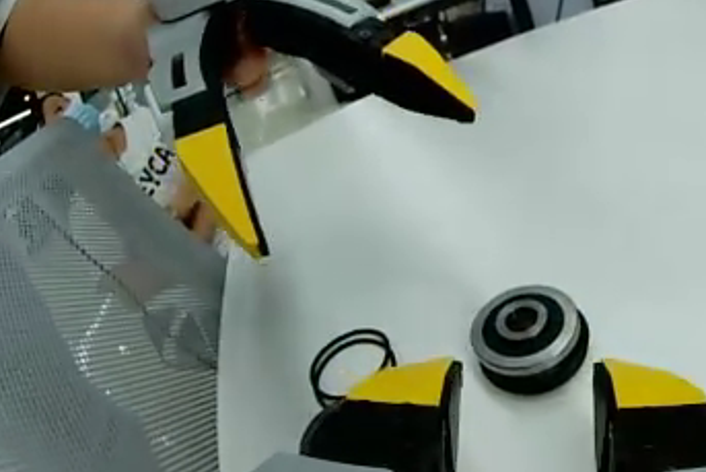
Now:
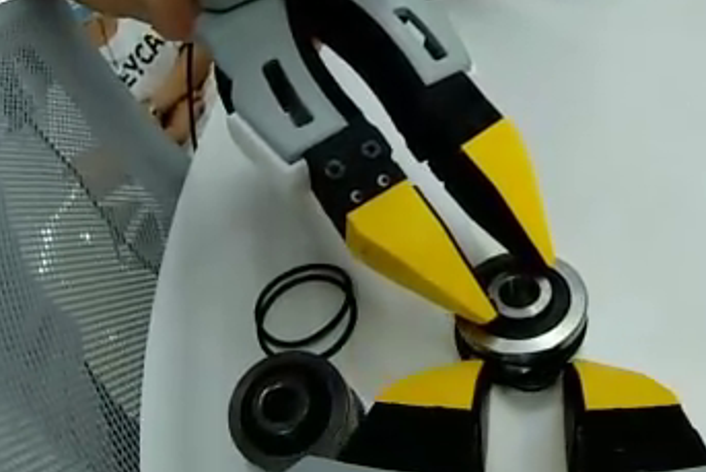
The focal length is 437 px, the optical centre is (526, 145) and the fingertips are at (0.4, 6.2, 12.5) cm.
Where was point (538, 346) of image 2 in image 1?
[546, 359]
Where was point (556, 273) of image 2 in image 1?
[549, 298]
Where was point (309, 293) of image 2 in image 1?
[355, 355]
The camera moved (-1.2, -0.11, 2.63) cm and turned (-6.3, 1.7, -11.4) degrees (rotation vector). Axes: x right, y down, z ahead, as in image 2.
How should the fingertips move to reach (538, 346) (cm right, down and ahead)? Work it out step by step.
Same point in image 1: (546, 359)
Lens distortion: too large to triangulate
Depth: about 11.5 cm
Right of the camera: about 0.3 cm
Down from the camera: about 5.7 cm
Offset = (right, down, depth) - fingertips = (0.3, 5.7, 11.5) - (0.4, 6.2, 12.5) = (-0.1, -0.5, -1.0) cm
Between the fingers? yes
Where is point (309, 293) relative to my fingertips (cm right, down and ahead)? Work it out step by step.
Same point in image 1: (355, 355)
Lens distortion: too large to triangulate
Depth: about 15.2 cm
Right of the camera: about -8.6 cm
Down from the camera: about 5.9 cm
Offset = (right, down, depth) - fingertips = (-8.6, 5.9, 15.2) - (0.4, 6.2, 12.5) = (-9.0, -0.3, 2.7) cm
Between the fingers? no
